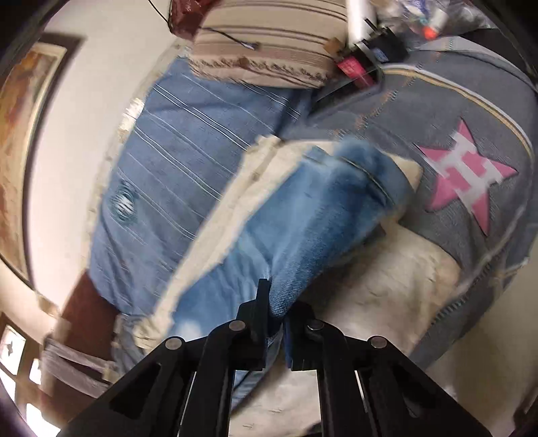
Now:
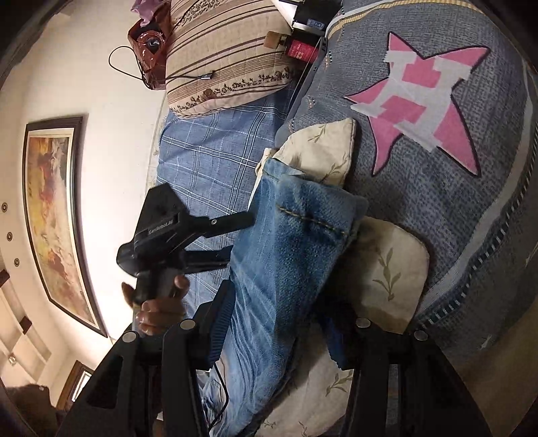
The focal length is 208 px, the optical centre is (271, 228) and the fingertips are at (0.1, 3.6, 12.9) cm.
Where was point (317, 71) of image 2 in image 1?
[370, 98]
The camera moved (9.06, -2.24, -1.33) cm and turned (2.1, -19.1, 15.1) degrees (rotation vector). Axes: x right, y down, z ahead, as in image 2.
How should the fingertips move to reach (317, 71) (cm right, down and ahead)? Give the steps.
Same point in image 1: (370, 98)
Lens distortion: too large to triangulate
Estimated depth: about 17.6 cm
Right of the camera: about 5.0 cm
Down from the camera: about -17.2 cm
Offset = (right, down, depth) - fingertips = (5.0, -17.2, 17.6) - (0.1, 3.6, 12.9) = (4.9, -20.8, 4.7) cm
Between the fingers? no
